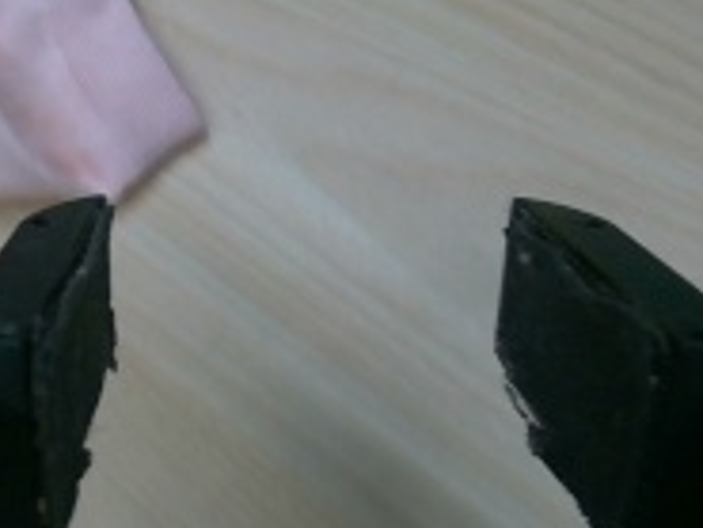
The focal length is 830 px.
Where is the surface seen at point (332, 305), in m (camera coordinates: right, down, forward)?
(-0.004, 0.008, 0.160)

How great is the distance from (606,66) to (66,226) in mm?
133

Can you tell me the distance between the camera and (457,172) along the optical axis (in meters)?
0.172

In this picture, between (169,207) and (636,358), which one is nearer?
(636,358)

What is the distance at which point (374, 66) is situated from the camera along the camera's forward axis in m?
0.181

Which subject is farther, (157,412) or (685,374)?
(157,412)

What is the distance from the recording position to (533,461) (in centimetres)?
15.1

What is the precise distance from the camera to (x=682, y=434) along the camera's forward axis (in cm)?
7.6

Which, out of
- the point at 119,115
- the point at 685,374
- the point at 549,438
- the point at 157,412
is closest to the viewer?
the point at 685,374

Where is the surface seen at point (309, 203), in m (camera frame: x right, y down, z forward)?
(-0.009, -0.012, 0.168)

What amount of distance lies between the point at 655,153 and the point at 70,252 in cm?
13.0

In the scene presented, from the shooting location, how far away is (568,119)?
0.178m

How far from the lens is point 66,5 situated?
185 mm

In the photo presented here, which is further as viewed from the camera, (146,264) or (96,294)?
(146,264)

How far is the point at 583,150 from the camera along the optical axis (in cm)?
17.5

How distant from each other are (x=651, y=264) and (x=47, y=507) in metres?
0.062

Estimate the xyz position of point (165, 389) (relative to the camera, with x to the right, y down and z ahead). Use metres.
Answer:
(-0.035, 0.023, 0.152)

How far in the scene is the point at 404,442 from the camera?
15.1 cm

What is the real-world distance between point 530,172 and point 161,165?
76 millimetres

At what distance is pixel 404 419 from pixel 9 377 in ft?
0.311

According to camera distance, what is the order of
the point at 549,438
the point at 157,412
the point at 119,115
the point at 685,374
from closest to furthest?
the point at 685,374, the point at 549,438, the point at 157,412, the point at 119,115

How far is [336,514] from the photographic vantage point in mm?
146

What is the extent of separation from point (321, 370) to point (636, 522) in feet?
0.266
